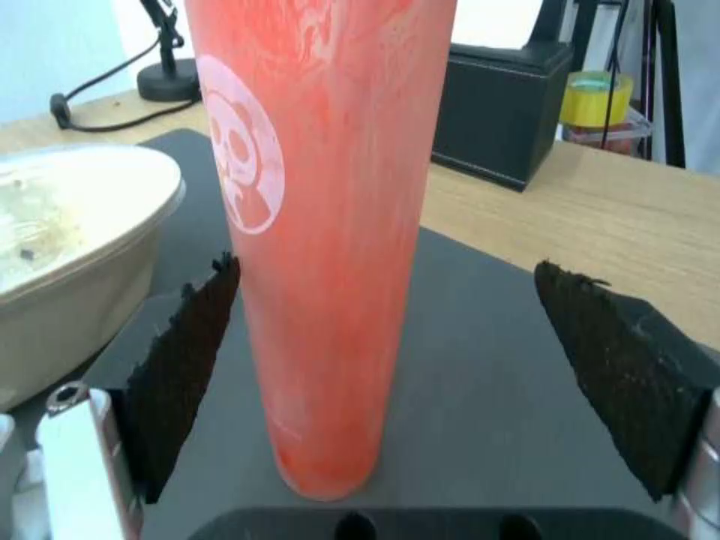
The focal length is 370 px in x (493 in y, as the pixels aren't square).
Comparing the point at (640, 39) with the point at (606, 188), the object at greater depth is the point at (640, 39).
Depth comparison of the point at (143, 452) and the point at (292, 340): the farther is the point at (292, 340).
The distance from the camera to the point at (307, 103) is 78 millimetres.
